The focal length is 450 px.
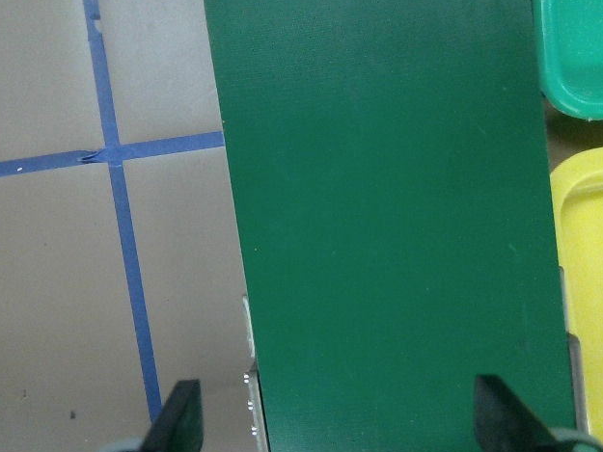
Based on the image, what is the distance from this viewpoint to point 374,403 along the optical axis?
0.732 ft

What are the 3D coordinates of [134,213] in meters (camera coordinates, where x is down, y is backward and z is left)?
(-0.008, -0.300, 0.111)

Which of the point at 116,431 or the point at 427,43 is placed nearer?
the point at 427,43

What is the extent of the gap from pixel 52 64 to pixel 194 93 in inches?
3.93

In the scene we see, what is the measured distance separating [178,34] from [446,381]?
0.259m

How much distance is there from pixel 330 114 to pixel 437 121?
50 millimetres

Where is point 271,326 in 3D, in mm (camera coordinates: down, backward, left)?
(50, -224, 15)

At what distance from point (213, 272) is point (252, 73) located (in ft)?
0.448

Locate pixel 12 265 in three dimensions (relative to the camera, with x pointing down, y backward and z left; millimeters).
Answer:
(28, -312, 201)

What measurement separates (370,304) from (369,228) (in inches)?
1.45

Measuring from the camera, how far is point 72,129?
0.300m

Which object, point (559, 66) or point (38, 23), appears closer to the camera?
point (559, 66)

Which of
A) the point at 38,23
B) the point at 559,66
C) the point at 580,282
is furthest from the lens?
the point at 38,23

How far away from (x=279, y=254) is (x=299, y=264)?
0.011m

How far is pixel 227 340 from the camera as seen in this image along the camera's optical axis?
0.299m

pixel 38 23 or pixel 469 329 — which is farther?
pixel 38 23

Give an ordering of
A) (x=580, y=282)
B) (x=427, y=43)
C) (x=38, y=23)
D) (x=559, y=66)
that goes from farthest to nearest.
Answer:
1. (x=38, y=23)
2. (x=580, y=282)
3. (x=559, y=66)
4. (x=427, y=43)

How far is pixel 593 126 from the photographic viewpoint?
26.5 centimetres

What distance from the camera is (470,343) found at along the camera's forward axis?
0.707 ft

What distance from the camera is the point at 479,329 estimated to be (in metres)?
0.214

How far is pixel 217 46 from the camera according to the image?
0.215 m

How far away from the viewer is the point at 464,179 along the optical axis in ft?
0.688

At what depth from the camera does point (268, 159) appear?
0.217 m
